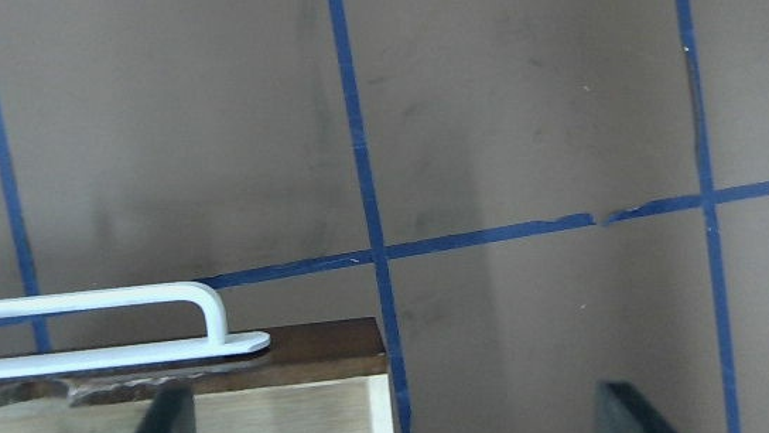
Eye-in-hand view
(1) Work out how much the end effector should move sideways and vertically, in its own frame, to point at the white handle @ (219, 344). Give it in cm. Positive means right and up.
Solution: -7.0, -4.5
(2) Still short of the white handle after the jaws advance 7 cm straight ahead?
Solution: yes
